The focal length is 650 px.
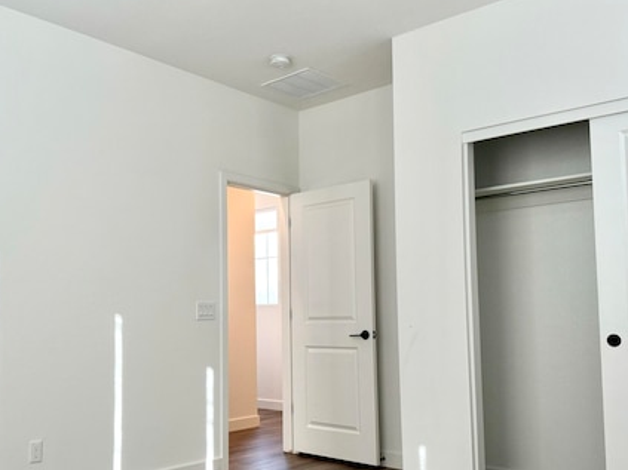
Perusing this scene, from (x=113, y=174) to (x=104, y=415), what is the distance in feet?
4.96

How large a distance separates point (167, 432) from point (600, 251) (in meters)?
2.79

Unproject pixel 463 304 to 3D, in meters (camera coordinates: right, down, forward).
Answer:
(0.85, 0.40, 3.77)

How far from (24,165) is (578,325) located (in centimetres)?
339

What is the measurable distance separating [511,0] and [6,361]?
11.2ft

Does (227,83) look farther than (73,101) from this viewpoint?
Yes

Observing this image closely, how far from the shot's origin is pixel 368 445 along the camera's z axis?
4.70 m

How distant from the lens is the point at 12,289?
3.42 meters

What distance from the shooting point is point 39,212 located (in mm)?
3597

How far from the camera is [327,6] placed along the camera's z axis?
3754 mm

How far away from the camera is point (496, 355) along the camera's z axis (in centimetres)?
432

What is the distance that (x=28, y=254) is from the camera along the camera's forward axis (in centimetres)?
351

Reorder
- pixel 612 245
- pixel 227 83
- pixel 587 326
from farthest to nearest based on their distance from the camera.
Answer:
pixel 227 83
pixel 587 326
pixel 612 245

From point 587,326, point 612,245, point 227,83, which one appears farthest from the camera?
point 227,83

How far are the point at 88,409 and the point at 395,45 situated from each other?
116 inches

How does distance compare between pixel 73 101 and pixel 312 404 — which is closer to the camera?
pixel 73 101

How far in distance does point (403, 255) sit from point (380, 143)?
1.28 m

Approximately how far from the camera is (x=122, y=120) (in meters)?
4.13

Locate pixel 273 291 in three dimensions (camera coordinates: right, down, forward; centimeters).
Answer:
(-52, 73, 825)

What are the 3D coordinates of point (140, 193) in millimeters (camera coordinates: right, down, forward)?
(-1143, -273, 4176)

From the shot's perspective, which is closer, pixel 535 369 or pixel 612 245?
pixel 612 245

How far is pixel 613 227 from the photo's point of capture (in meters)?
3.37

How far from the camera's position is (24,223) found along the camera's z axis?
3514mm
